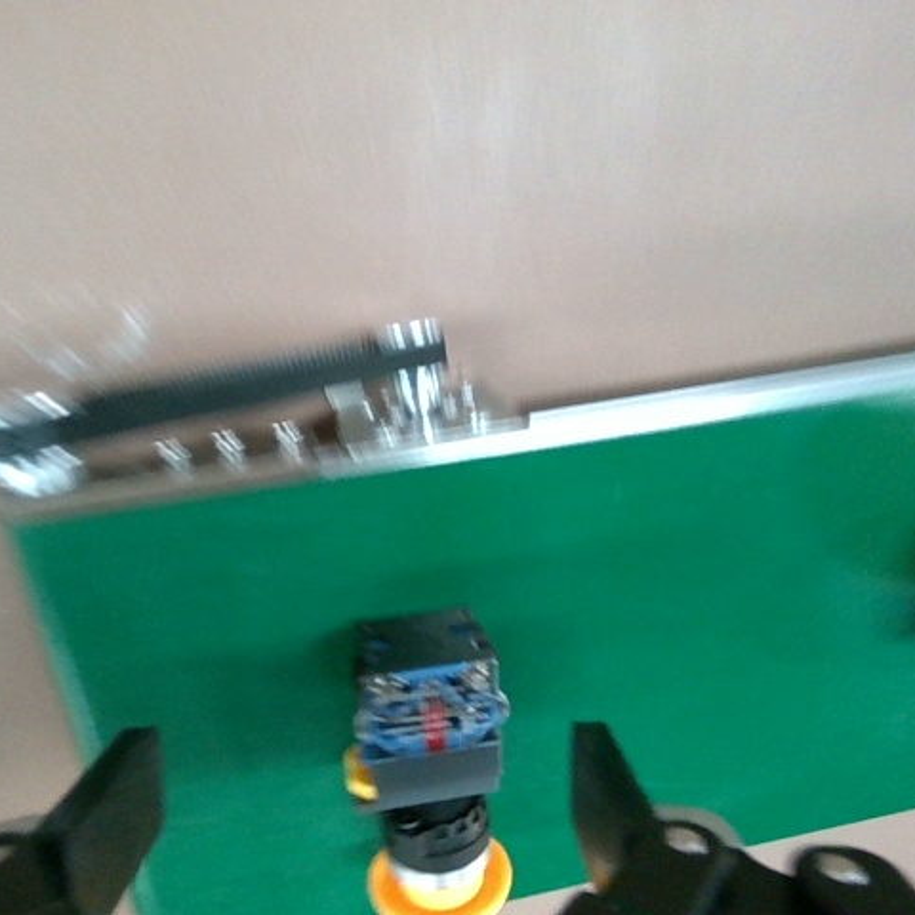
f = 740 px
1. Can you tell me the distance from the gripper's fingers to the yellow-capped button at pixel (429, 744)?
A. 0.025 m
B. 0.040 m
A
